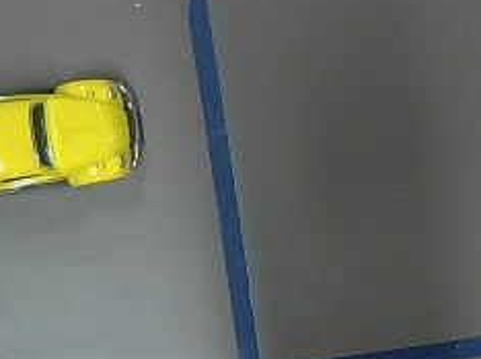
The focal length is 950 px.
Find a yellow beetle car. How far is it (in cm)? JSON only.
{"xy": [77, 134], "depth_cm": 43.1}
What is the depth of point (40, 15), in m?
0.46
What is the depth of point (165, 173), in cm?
46.3
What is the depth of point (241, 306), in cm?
46.9
